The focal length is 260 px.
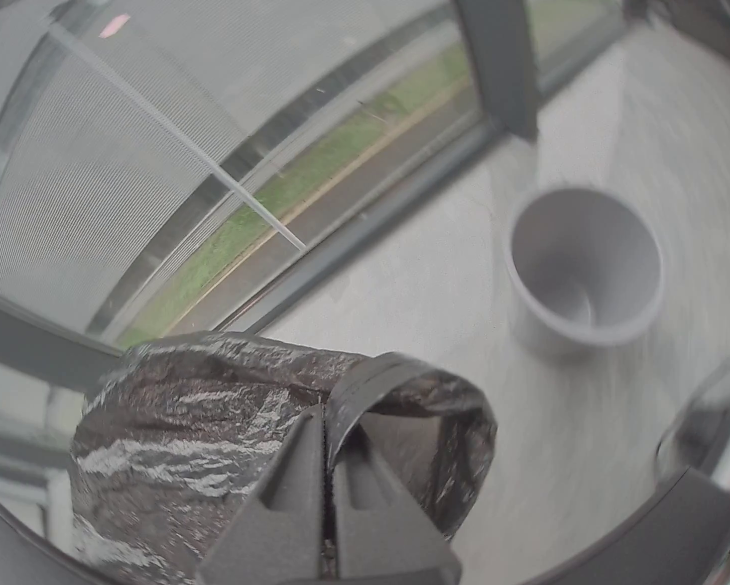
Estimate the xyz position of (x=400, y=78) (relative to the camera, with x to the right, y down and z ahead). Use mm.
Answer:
(103, -505, 509)

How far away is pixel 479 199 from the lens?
643 millimetres

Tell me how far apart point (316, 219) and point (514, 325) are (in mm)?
538

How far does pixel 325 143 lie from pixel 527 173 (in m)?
0.535

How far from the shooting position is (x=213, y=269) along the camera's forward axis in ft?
2.050

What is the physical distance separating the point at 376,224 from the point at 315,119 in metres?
0.311

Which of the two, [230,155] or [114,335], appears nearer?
[230,155]

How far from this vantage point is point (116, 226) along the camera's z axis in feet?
1.329

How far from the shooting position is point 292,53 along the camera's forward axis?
1.214 feet

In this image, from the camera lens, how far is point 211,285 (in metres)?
0.656

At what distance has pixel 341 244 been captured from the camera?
714 mm

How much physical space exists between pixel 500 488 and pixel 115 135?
0.964 metres

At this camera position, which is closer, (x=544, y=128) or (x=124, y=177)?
(x=124, y=177)

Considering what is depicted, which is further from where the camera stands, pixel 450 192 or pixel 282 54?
pixel 450 192

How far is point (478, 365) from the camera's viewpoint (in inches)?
19.84

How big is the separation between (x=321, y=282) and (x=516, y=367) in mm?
522

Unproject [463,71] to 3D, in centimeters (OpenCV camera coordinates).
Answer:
(29.4, -59.3, 56.0)

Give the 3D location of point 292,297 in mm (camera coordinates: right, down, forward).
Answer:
(-205, 17, 727)

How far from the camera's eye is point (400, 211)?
690 mm

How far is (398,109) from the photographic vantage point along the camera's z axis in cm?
56.5

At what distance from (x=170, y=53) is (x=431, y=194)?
0.691 meters
